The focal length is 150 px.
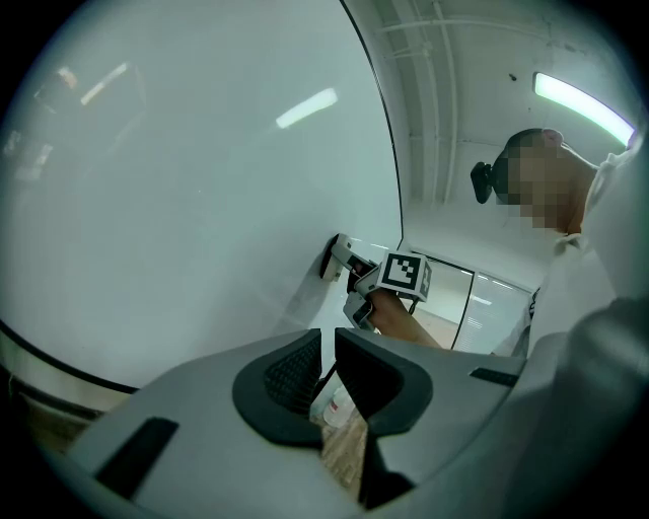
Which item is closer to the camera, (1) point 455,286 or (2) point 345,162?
(2) point 345,162

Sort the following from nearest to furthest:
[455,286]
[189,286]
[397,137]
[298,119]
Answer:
[189,286]
[298,119]
[397,137]
[455,286]

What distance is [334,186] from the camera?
304mm

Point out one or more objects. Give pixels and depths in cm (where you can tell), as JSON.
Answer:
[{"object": "eraser", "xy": [332, 256], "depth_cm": 33.5}, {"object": "board", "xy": [184, 204]}]

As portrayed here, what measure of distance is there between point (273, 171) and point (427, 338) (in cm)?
38.0

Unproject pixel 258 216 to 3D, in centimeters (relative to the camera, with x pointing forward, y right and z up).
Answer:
(20.4, -9.8, 5.8)

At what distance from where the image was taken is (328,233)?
13.16 inches

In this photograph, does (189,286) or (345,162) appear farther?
(345,162)

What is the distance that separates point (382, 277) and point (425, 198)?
104.87 inches

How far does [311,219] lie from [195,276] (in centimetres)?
21.1

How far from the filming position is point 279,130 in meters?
0.18

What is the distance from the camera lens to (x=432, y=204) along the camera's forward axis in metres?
2.06

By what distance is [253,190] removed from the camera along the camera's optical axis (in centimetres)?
18.6

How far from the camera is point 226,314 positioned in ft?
0.67

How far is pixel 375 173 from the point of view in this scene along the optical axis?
42.1cm

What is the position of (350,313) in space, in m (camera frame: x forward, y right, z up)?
(0.268, 0.043, -0.104)

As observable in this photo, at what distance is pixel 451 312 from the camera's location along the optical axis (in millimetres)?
2303

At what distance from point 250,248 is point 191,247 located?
0.265ft
